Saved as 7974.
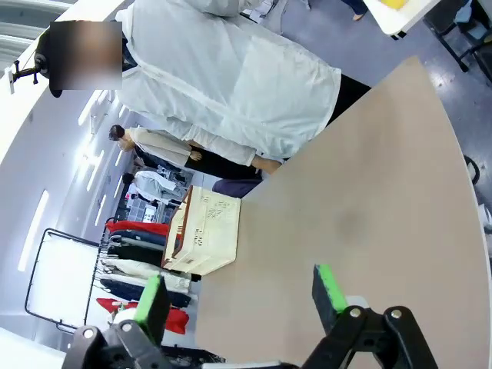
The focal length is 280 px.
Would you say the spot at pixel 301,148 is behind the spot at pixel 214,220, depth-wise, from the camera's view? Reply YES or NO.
NO
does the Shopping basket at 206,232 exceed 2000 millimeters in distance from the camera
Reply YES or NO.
NO
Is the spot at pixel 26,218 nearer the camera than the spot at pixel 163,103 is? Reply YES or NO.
NO
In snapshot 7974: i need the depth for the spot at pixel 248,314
761 millimeters
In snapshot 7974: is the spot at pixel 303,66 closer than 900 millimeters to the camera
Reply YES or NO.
YES
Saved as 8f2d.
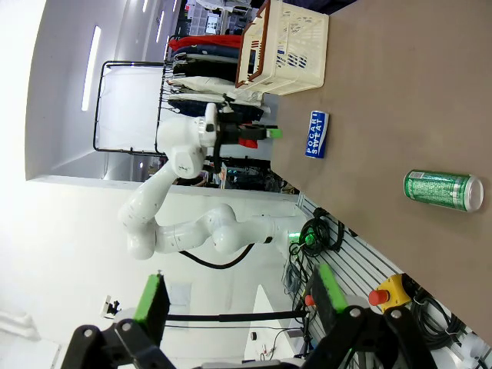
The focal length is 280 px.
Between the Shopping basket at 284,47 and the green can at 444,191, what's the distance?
612 millimeters
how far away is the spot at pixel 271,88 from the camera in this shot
961 millimeters
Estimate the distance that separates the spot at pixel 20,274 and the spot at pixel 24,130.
1222 millimeters
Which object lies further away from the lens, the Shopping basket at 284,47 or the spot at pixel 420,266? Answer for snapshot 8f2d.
The Shopping basket at 284,47
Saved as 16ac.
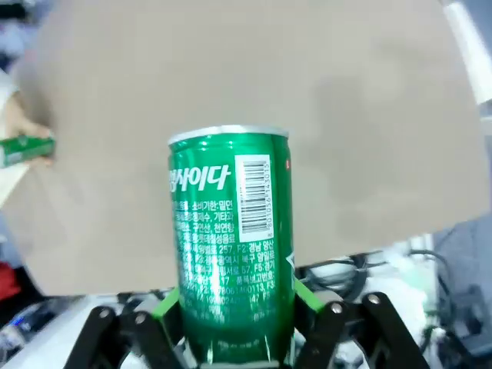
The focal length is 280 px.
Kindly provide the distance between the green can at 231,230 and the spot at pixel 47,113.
551 millimeters
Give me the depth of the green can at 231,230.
92 millimeters
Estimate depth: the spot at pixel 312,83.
298 millimeters
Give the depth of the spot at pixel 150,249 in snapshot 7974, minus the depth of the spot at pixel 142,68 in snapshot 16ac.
1849 millimeters
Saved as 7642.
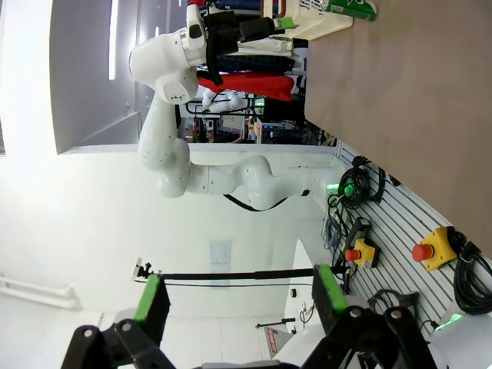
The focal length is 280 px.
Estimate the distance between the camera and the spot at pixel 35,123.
1656 millimeters
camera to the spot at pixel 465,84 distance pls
307 millimeters
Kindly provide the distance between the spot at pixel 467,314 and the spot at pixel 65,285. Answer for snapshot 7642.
2980 millimeters
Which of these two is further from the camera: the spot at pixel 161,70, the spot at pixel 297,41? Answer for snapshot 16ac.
The spot at pixel 161,70
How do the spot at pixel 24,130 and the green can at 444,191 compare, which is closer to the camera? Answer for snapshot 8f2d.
The green can at 444,191
